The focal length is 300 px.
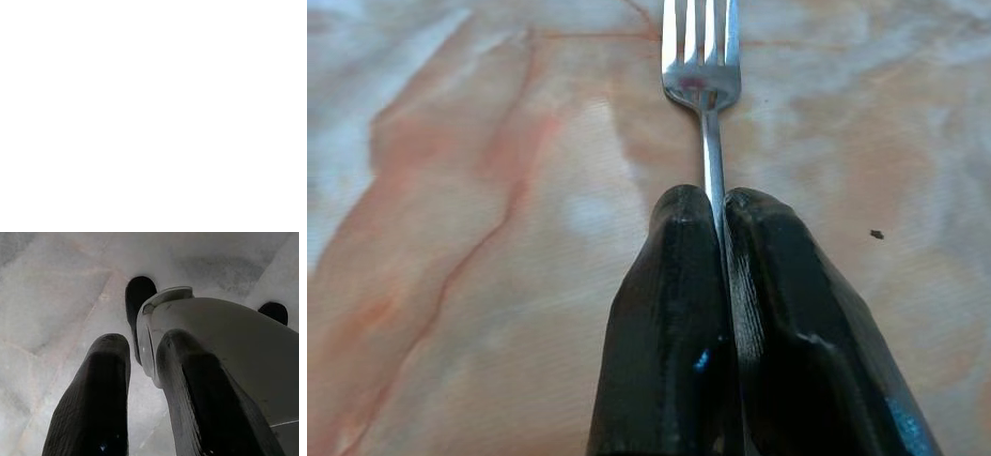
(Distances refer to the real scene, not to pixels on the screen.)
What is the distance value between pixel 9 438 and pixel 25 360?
185 mm

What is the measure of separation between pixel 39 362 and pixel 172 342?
59.8cm

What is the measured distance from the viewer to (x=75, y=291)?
61.2 cm

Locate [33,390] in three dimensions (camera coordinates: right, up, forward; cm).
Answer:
(-25.8, -10.3, 64.0)

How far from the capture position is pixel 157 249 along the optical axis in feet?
2.02

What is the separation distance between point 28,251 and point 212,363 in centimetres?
61.4

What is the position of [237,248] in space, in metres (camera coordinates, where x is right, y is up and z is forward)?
(0.186, 0.206, 0.633)

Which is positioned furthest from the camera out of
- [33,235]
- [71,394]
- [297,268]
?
[297,268]

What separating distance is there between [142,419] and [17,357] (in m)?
0.31

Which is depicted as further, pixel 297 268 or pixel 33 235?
pixel 297 268

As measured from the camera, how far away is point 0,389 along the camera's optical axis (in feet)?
2.08

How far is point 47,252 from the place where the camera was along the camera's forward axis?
0.59m

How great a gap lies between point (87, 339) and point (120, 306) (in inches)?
4.01

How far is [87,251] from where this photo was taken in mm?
600

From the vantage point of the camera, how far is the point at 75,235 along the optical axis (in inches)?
23.27

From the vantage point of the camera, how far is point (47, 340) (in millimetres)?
624

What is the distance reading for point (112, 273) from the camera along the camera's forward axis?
0.61 metres

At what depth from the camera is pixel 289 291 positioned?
2.171 ft

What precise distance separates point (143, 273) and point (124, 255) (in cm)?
5.6

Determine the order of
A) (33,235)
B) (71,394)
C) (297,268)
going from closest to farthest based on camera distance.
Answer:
1. (71,394)
2. (33,235)
3. (297,268)

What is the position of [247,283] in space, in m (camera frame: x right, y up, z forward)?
(0.212, 0.133, 0.649)

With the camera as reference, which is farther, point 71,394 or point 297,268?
point 297,268

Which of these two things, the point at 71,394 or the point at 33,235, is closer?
the point at 71,394
